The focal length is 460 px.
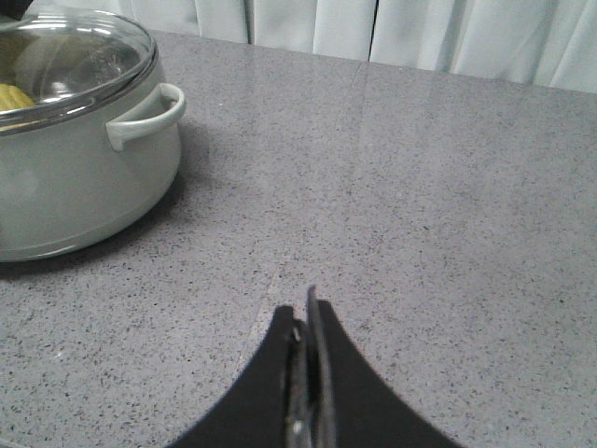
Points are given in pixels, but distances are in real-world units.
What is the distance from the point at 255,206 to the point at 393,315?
17.3 cm

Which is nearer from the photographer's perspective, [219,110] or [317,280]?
[317,280]

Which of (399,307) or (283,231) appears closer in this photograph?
(399,307)

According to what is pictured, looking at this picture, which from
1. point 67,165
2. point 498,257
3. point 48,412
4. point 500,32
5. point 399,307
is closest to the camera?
point 48,412

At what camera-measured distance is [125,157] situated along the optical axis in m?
0.365

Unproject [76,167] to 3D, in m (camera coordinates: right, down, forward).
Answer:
(-0.161, -0.033, 0.339)

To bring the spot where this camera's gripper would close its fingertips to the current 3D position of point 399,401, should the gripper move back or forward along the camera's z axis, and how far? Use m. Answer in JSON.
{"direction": "back", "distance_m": 0.044}

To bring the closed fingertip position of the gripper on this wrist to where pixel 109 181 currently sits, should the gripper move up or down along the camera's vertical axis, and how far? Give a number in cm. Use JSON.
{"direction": "up", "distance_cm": 5.7}

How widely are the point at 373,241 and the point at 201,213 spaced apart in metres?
0.169

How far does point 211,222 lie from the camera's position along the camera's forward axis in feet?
1.445

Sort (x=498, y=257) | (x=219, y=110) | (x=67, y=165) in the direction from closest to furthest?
(x=67, y=165) → (x=498, y=257) → (x=219, y=110)

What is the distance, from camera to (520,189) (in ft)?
1.622

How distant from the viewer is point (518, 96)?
0.655 m

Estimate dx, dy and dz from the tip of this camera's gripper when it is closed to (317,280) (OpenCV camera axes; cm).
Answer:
(1.6, 2.6, 27.5)

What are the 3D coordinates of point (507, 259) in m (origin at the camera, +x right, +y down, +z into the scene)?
(0.192, 0.042, 0.418)

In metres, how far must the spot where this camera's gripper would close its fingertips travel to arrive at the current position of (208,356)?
0.240

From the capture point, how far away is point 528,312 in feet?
1.229

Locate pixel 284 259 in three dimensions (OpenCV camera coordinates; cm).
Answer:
(-1.0, 4.1, 40.8)

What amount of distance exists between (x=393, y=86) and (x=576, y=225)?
1.041ft

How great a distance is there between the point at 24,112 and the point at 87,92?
0.044m

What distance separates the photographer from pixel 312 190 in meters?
0.481

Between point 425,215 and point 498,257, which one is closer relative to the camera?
point 498,257

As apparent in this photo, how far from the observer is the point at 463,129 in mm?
584

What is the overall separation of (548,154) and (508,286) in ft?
0.765

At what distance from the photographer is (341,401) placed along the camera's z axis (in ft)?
0.237

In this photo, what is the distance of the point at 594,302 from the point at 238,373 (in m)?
0.297

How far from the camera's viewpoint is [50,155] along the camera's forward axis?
0.323 m
